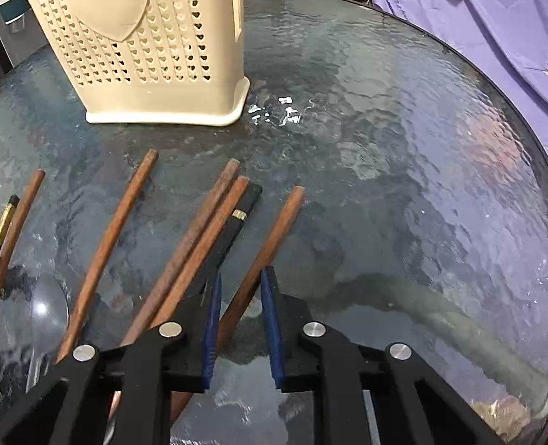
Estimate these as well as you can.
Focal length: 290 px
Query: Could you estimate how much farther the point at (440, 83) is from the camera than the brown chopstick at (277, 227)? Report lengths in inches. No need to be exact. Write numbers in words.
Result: four inches
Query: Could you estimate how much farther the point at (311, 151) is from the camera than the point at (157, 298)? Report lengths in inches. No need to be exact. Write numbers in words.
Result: two inches
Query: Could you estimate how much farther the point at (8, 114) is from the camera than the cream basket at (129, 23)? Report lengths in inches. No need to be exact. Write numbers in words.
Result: four inches
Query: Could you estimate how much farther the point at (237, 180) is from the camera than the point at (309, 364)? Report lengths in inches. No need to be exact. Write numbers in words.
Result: three inches
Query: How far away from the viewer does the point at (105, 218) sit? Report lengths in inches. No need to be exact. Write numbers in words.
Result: six inches
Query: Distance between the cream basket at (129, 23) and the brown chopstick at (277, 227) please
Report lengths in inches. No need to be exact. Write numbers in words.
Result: six inches
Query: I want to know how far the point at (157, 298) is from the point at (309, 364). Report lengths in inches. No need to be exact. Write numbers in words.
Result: three inches
